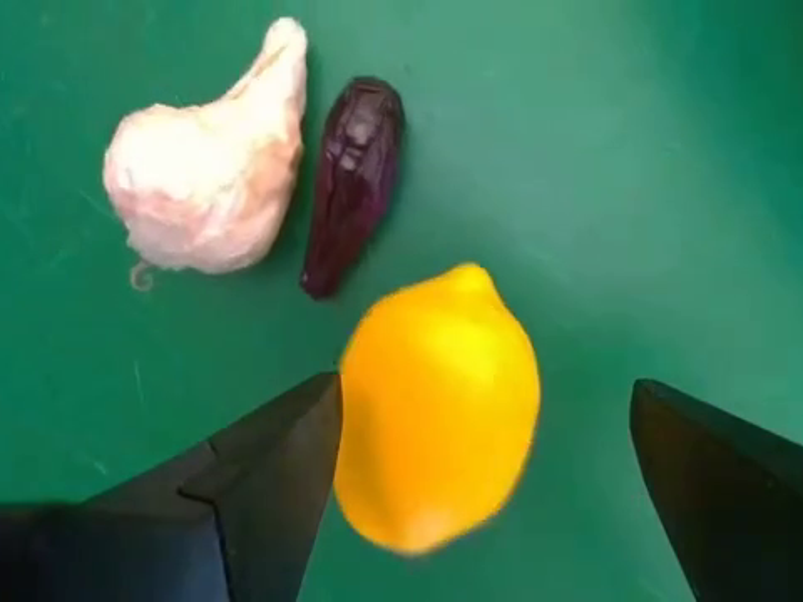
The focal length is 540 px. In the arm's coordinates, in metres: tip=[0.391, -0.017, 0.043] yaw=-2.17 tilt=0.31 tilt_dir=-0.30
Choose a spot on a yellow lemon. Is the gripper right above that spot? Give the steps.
Yellow lemon: at (439, 410)
Going straight down, the gripper lands at: (495, 392)
Offset right in the image: about -0.011 m
Offset up in the image: about -0.004 m
Image right, in the arm's axes = (cos(yaw), sin(yaw)) = (cos(-2.17), sin(-2.17)) = (-0.564, -0.826)
Image up, in the arm's axes = (-sin(yaw), cos(yaw)) = (0.826, -0.564)
Move = offset right * image right + offset up * image up = -0.011 * (-0.564, -0.826) + (-0.004) * (0.826, -0.564) = (0.003, 0.011) m
New position = tip + move = (0.391, -0.017) + (0.003, 0.011) = (0.394, -0.006) m
Distance to move = sqrt(0.003^2 + 0.011^2) = 0.011 m
Lined up (within 0.02 m)? 0.011 < 0.02, so yes
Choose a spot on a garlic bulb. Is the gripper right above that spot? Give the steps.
Garlic bulb: at (209, 159)
Going straight down, the gripper lands at: (495, 392)
Offset right in the image: about -0.064 m
Offset up in the image: about 0.049 m
Image right, in the arm's axes = (cos(yaw), sin(yaw)) = (cos(-2.17), sin(-2.17)) = (-0.564, -0.826)
Image up, in the arm's axes = (-sin(yaw), cos(yaw)) = (0.826, -0.564)
Move = offset right * image right + offset up * image up = -0.064 * (-0.564, -0.826) + 0.049 * (0.826, -0.564) = (0.077, 0.025) m
New position = tip + move = (0.391, -0.017) + (0.077, 0.025) = (0.468, 0.008) m
Distance to move = sqrt(0.077^2 + 0.025^2) = 0.081 m
Lined up (within 0.02 m)? 0.081 >= 0.02, so no
